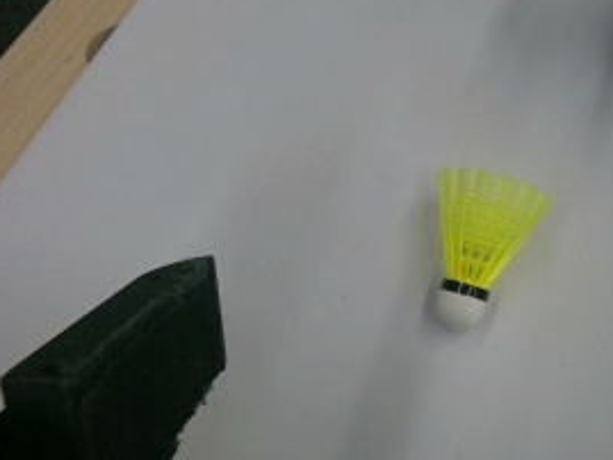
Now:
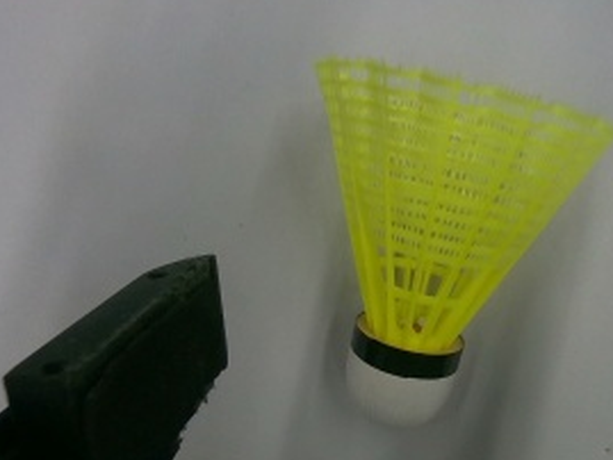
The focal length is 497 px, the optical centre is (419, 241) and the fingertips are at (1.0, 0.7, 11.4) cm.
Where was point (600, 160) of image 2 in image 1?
[548, 213]
